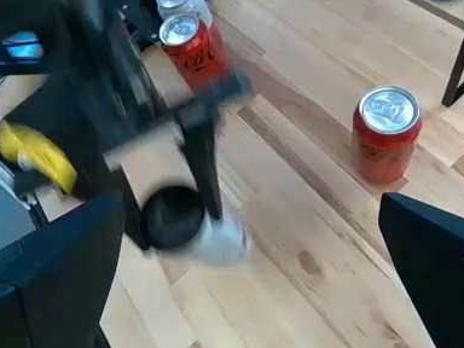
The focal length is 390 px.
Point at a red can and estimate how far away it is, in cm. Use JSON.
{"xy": [388, 110], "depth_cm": 37.3}
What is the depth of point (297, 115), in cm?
54.0
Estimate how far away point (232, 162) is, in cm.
53.7
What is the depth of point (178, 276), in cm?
48.9
